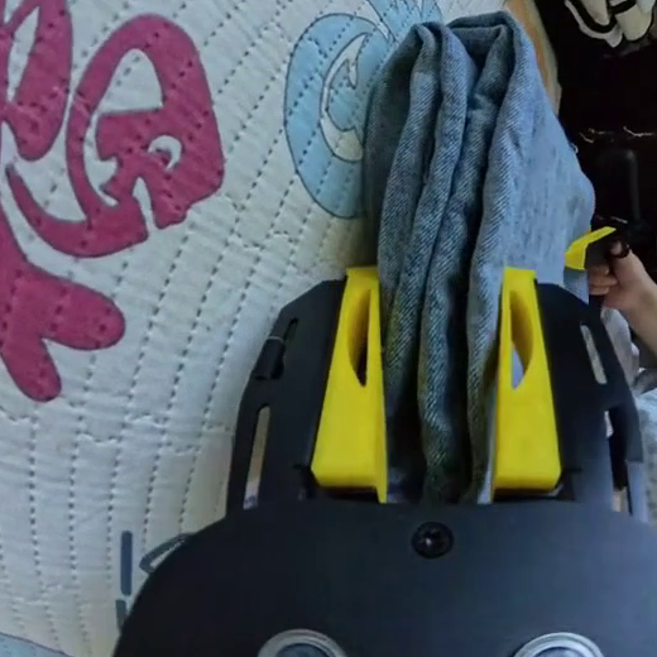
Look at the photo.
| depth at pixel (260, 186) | 13 centimeters. |
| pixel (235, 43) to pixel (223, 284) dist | 9 centimeters. |
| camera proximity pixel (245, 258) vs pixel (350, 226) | Pixel (245, 258). |
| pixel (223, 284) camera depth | 13 centimeters. |
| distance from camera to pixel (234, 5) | 10 centimeters. |
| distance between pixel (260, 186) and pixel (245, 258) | 3 centimeters. |
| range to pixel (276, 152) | 13 centimeters. |
